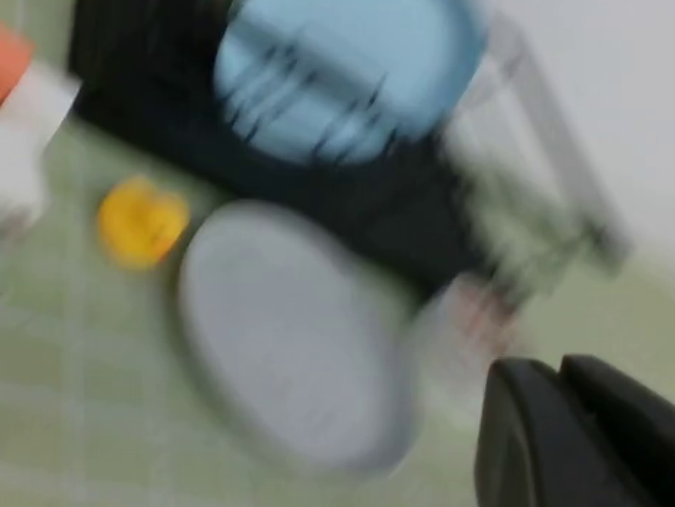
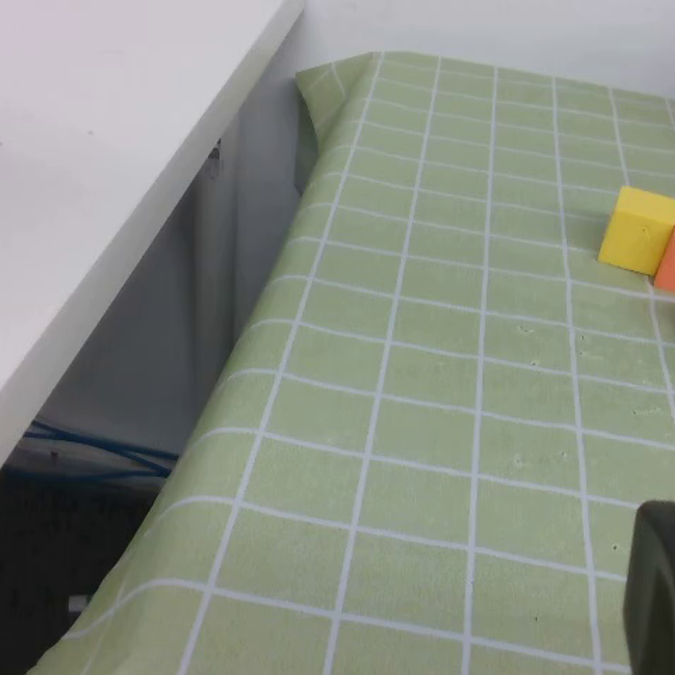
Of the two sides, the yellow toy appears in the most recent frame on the right.
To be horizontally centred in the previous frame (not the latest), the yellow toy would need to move right.
